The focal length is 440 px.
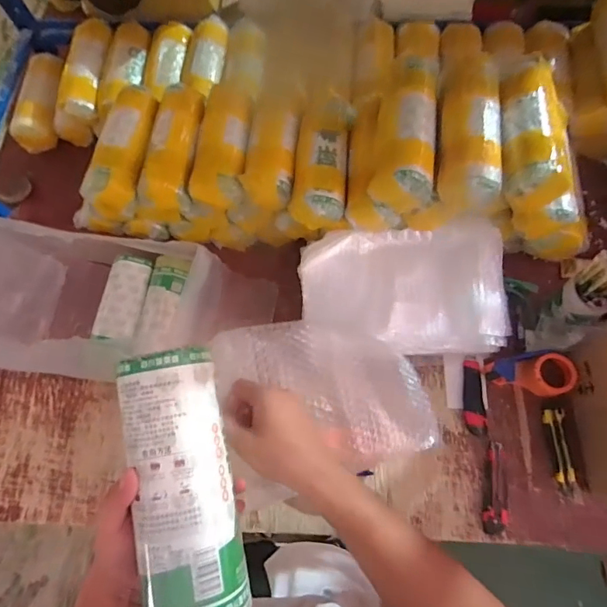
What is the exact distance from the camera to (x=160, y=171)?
82.0 cm

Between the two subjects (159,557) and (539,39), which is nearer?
(159,557)

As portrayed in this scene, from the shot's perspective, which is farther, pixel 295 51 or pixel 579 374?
pixel 295 51

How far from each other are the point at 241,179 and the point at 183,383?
496 mm

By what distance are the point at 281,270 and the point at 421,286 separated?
0.323 meters

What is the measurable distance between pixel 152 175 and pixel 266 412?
569mm

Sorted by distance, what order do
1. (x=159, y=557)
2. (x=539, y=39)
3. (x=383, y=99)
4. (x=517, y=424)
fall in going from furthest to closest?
1. (x=539, y=39)
2. (x=517, y=424)
3. (x=383, y=99)
4. (x=159, y=557)

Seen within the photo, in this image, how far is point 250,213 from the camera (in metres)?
0.826

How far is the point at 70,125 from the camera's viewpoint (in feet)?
3.421

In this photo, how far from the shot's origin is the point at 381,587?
390mm

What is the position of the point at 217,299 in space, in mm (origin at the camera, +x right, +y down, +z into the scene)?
(-173, -9, 882)

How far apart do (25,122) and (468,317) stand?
1.118m

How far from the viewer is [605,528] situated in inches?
30.94

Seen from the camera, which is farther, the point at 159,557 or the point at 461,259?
the point at 461,259

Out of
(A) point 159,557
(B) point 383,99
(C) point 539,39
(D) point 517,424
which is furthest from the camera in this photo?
(C) point 539,39

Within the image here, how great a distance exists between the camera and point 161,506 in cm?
35.7

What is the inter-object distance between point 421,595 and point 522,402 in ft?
1.854

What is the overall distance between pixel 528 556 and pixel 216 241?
144.6 cm

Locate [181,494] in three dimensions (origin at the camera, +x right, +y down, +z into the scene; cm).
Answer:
(-10.0, 15.7, 35.8)

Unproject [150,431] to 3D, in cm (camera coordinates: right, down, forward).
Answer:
(-12.7, 10.7, 36.4)

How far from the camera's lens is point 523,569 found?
1.465m

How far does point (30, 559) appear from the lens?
4.833 ft

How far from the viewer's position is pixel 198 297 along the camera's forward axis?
863 millimetres
